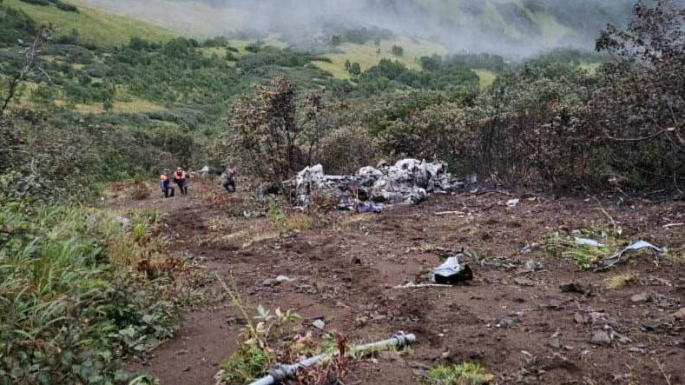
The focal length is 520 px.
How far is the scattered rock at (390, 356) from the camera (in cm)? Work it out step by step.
Endpoints: (378, 355), (402, 357)
True span ≈ 14.0 cm
Apparent span = sqrt((402 - 378)^2 + (357 - 355)^2) = 24 px
Distance = focal length * true span / apparent span = 520 * 14.0 / 24 = 303.3 cm
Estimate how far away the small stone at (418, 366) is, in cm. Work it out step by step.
Endpoints: (407, 363), (431, 367)
True span ≈ 13.8 cm
Apparent span = sqrt((431 - 407)^2 + (367 - 363)^2) = 24 px
Distance = focal length * true span / apparent span = 520 * 13.8 / 24 = 299.0 cm
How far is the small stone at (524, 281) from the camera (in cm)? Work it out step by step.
Endpoints: (514, 281), (534, 281)
True span ≈ 17.6 cm
Apparent span = 534 - 514 = 20 px
Distance = focal length * true span / apparent span = 520 * 17.6 / 20 = 457.6 cm
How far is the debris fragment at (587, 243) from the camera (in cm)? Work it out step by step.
Endpoints: (574, 240), (604, 245)
True span ≈ 30.0 cm
Apparent span = sqrt((604 - 574)^2 + (245 - 240)^2) = 30 px
Distance = focal length * true span / apparent span = 520 * 30.0 / 30 = 520.0 cm
